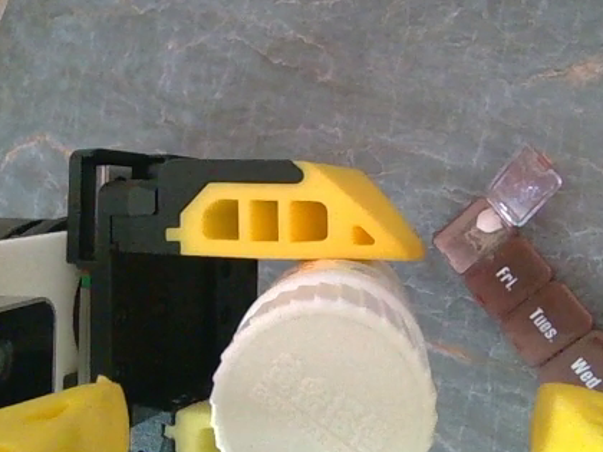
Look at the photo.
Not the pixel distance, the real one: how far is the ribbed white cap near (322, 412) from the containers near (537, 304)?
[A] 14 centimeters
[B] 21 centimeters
B
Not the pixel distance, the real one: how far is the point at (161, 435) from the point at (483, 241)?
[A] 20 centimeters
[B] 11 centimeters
A
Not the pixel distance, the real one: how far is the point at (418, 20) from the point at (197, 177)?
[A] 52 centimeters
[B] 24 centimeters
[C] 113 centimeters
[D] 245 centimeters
B
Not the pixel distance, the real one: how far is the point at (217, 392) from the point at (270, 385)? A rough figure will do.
1 centimeter
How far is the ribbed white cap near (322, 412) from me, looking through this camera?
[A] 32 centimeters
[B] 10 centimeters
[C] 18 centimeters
B
